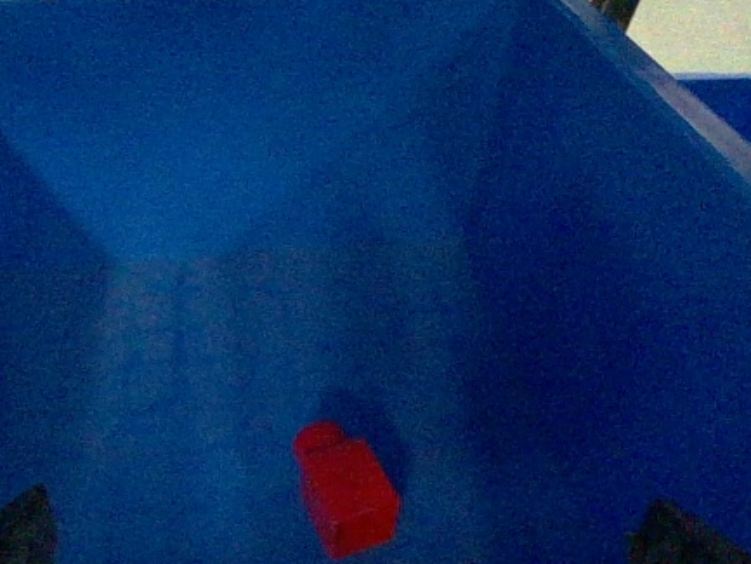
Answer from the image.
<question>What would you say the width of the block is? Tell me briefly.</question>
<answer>roughly 4.0 centimetres</answer>
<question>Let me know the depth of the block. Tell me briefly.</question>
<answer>Roughly 30.1 centimetres from the viewpoint.</answer>
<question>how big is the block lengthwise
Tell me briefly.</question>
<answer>Around 6.3 centimetres long.</answer>
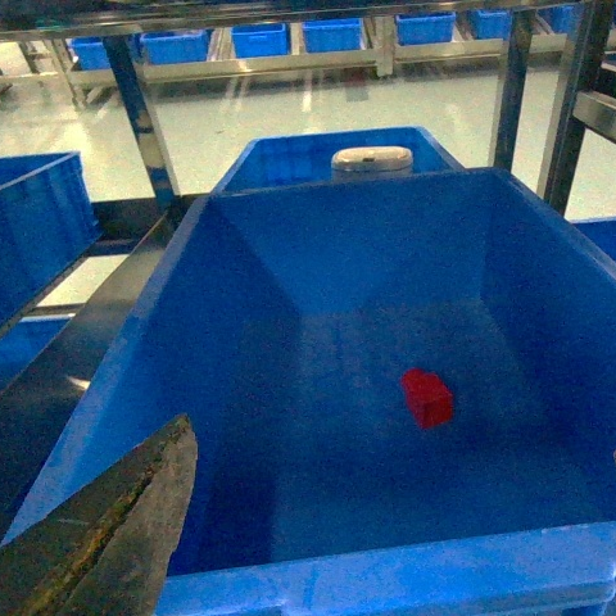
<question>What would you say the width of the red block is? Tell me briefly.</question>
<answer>roughly 4.3 centimetres</answer>
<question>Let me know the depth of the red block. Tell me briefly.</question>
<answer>Roughly 47.7 centimetres from the viewpoint.</answer>
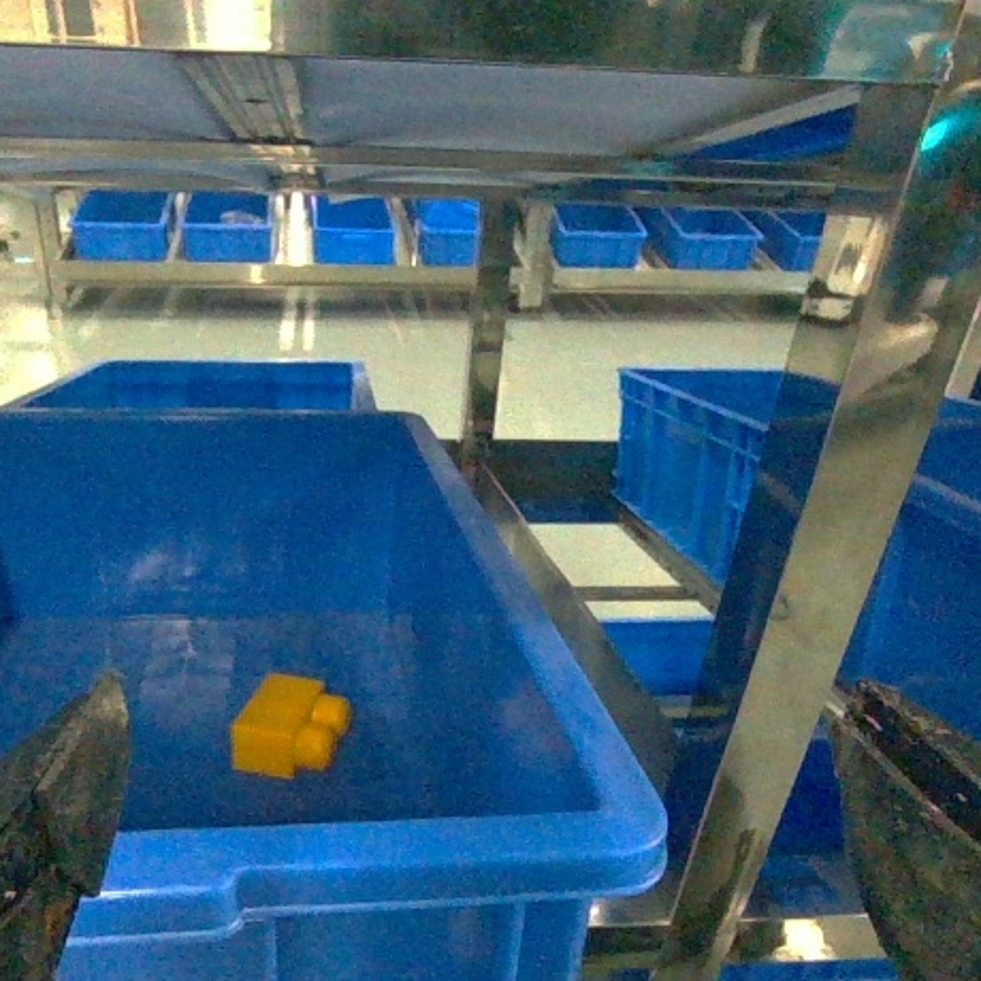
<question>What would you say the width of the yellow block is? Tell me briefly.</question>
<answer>roughly 6.6 centimetres</answer>
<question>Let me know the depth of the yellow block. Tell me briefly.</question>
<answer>Roughly 50.7 centimetres from the viewpoint.</answer>
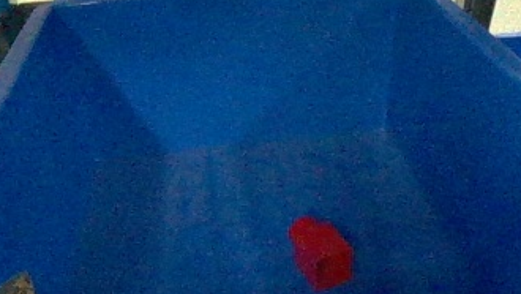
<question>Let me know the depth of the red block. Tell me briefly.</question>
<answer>Roughly 47.8 centimetres from the viewpoint.</answer>
